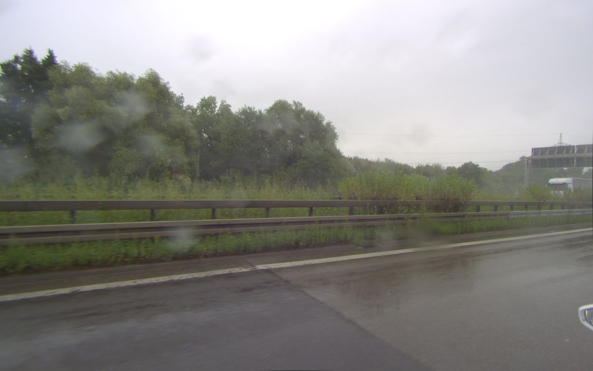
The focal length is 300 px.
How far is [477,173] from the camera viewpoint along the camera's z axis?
75.8 m

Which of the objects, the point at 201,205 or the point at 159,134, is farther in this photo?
the point at 159,134

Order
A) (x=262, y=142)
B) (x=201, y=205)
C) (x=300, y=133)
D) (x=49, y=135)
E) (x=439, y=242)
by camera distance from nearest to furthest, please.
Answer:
(x=201, y=205)
(x=439, y=242)
(x=49, y=135)
(x=262, y=142)
(x=300, y=133)

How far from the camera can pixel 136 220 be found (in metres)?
5.93

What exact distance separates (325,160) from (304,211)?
25.8 metres

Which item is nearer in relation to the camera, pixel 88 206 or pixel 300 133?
pixel 88 206

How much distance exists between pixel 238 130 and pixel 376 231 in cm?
3069

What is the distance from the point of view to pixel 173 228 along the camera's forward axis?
6222mm

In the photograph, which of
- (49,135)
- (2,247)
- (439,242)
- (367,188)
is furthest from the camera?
(49,135)

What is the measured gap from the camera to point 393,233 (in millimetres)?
9067

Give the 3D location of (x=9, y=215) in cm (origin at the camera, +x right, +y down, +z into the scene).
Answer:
(-547, 49, 574)

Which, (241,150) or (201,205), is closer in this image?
(201,205)

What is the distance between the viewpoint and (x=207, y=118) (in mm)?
51466

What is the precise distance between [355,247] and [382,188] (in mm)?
2646

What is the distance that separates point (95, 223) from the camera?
5568 mm

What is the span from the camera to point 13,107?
38736 mm

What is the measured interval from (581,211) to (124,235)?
21479 mm

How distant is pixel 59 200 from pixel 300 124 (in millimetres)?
38554

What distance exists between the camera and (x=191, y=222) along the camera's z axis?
647 cm

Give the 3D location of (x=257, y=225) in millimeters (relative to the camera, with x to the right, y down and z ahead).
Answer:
(-975, 850, 7140)

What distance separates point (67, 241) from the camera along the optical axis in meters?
5.41

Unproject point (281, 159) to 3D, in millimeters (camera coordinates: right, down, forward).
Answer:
(-2307, -3475, 39808)

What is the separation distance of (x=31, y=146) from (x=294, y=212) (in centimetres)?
4588
